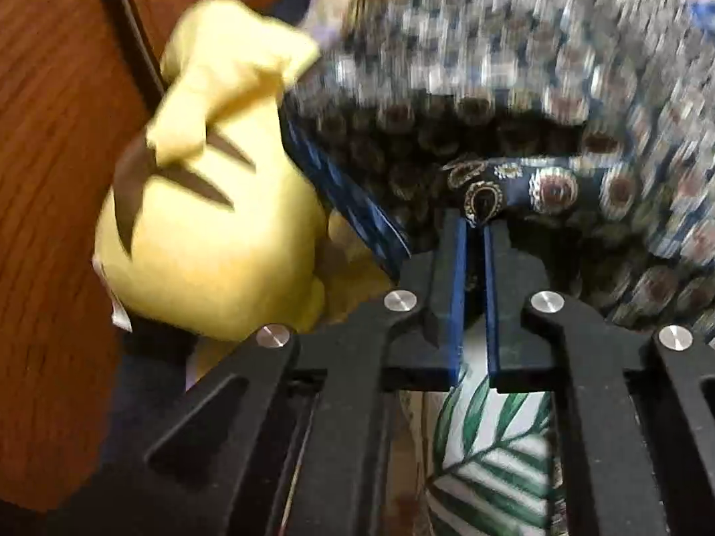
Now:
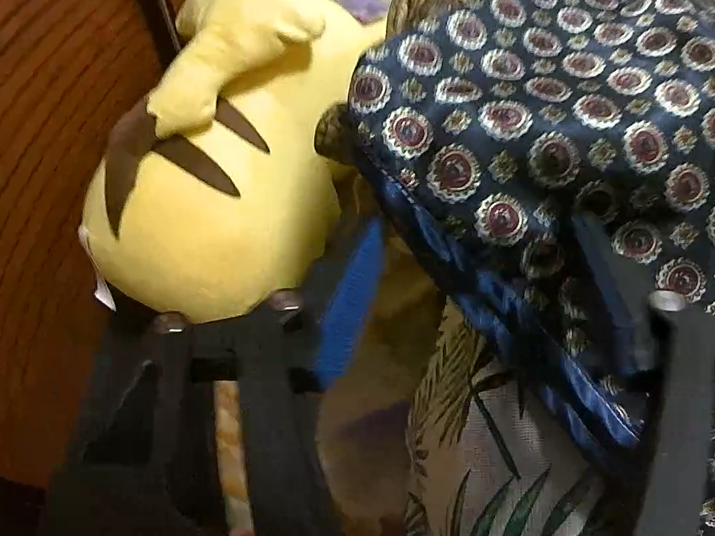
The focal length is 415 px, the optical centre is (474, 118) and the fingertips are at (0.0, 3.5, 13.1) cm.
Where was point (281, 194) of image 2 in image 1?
[270, 202]
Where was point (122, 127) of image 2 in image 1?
[125, 159]
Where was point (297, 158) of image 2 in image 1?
[280, 171]
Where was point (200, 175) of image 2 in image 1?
[198, 194]
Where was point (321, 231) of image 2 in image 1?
[309, 232]
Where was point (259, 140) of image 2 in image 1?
[246, 160]
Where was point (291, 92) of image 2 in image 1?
[269, 116]
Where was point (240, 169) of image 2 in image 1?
[232, 185]
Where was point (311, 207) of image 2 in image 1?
[297, 211]
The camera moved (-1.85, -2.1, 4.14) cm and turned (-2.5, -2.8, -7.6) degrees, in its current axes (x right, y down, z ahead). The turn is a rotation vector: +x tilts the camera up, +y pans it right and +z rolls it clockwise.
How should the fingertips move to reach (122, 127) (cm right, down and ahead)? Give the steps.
In image 1: (125, 159)
Lens distortion: too large to triangulate
Estimated depth: about 21.7 cm
Right of the camera: about -25.3 cm
Down from the camera: about 0.6 cm
Offset = (right, down, depth) - fingertips = (-25.3, 0.6, 21.7) - (0.0, 3.5, 13.1) = (-25.3, -2.9, 8.6) cm
Is that point where the fingertips would close? no
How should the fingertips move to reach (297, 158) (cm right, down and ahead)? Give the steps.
In image 1: (280, 171)
Lens distortion: noticeable, but triangulation still works here
Corrected for the turn = (280, 171) rotated by (2.5, 2.8, 7.6) degrees = (301, 128)
Parallax in y = 128 - 158 = -30 px
Pixels from centre = 128 - 118 = 10 px
Depth = (focal length * move down - pixels from centre * move ahead) / parallax = (415 * (-2.1) - 10 * 4.14) / (-30) = (-871.5 - 41.4) / (-30) = -912.9 / (-30) = 30.4 cm
Right of the camera: about -13.9 cm
Down from the camera: about 3.1 cm
Offset = (right, down, depth) - fingertips = (-13.9, 3.1, 30.4) - (0.0, 3.5, 13.1) = (-13.9, -0.4, 17.3) cm
Is that point where the fingertips would close? no
